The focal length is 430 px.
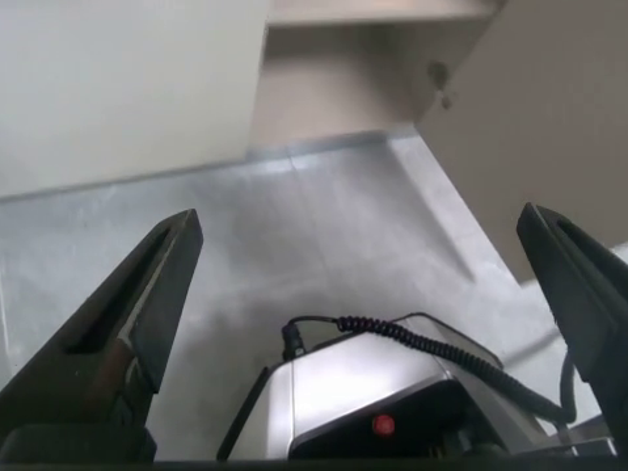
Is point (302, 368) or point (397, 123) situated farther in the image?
point (397, 123)

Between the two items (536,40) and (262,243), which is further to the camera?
(262,243)

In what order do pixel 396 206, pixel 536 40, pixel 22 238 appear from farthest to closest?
pixel 396 206 > pixel 22 238 > pixel 536 40

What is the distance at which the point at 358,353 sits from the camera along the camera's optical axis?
580 millimetres

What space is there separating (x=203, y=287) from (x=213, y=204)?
0.17m

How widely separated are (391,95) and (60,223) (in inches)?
26.15

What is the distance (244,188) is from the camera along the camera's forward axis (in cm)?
89.4

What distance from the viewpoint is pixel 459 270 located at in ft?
3.24

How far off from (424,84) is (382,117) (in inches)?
3.95

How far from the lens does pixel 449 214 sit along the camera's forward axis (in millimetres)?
1032

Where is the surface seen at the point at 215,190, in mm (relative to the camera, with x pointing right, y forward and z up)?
(-197, 872, 90)

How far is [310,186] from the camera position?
3.102 ft

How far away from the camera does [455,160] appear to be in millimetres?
765

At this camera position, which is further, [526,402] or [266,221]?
[266,221]

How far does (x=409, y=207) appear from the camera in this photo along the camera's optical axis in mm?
1009

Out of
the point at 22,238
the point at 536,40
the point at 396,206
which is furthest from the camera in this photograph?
the point at 396,206

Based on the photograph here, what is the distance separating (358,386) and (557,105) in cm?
44.8

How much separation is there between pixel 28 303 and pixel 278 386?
46.9 cm

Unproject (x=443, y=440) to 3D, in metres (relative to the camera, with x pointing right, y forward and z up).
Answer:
(0.178, 0.570, -0.279)

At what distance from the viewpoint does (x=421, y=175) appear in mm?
1049

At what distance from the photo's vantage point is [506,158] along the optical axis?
64.4 cm

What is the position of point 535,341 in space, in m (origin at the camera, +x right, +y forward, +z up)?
(0.507, 0.949, -0.243)

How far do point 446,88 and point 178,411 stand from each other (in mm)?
708
